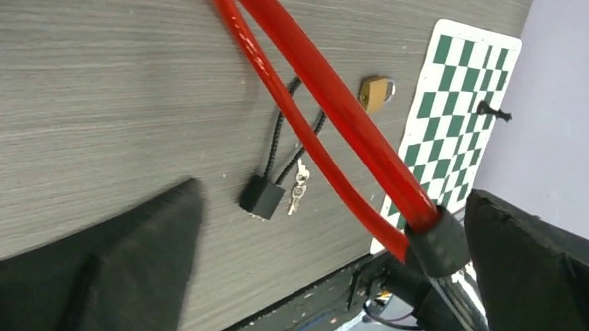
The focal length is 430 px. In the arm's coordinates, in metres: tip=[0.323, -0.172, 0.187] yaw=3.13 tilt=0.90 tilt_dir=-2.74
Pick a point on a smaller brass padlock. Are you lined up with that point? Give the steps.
Smaller brass padlock: pixel (378, 85)
Going straight down, the gripper lands at: (106, 67)
Gap right in the image ≈ 0.250 m
Gap up in the image ≈ -0.092 m
Image right, in the arm's axes = (cos(yaw), sin(yaw)) = (cos(3.13), sin(3.13)) = (-1.000, 0.012)
Image up, in the arm's axes = (-sin(yaw), cos(yaw)) = (-0.012, -1.000)
Move = gap right · image right + gap up · image up = 0.250 · (-1.000, 0.012) + (-0.092) · (-0.012, -1.000) = (-0.249, 0.095) m
Target = tip + move = (0.323, -0.172) + (-0.249, 0.095) = (0.074, -0.077) m
Distance to move = √((-0.249)² + 0.095²) = 0.267 m
Lined up (within 0.02 m)? 0.267 ≥ 0.02, so no
